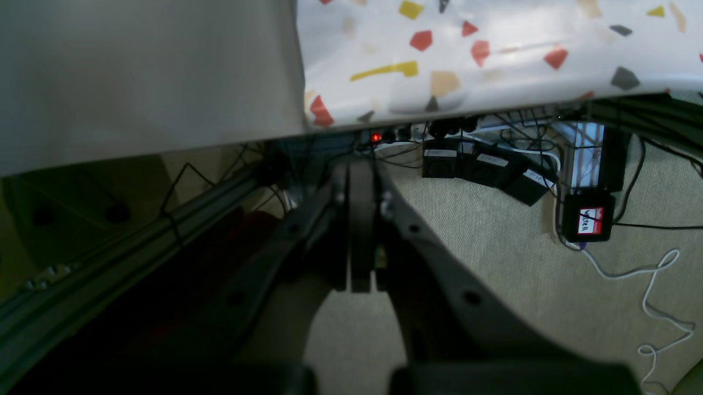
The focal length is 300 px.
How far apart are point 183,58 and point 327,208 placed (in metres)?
0.133

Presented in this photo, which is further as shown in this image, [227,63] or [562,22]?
[227,63]

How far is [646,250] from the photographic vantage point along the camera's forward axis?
844 millimetres

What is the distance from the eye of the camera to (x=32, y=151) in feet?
0.702

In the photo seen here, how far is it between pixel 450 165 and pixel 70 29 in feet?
2.591

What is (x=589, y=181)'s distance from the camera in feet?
2.459

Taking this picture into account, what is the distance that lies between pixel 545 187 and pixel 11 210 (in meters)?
1.743

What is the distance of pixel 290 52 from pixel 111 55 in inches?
4.42

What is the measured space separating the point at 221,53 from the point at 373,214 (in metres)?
0.126

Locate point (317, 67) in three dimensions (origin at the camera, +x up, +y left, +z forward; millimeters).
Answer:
(61, 18, 137)

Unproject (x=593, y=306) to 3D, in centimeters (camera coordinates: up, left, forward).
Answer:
(-33.8, -74.9, 93.8)

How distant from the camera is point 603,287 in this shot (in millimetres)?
907

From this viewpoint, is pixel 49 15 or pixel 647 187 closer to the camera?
pixel 49 15

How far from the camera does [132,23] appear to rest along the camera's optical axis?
0.161 m

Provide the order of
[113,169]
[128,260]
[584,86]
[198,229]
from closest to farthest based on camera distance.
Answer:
[584,86], [128,260], [198,229], [113,169]

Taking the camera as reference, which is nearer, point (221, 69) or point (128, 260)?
point (221, 69)

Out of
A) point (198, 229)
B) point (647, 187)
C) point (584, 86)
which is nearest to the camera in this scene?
point (584, 86)

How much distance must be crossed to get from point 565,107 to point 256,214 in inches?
31.68

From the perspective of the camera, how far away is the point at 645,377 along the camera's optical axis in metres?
0.993

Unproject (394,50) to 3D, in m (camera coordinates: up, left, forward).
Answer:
(0.066, -0.016, 0.130)

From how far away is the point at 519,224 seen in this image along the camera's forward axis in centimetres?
89.2

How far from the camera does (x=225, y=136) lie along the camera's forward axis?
172 mm

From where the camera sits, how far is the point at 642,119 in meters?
0.537
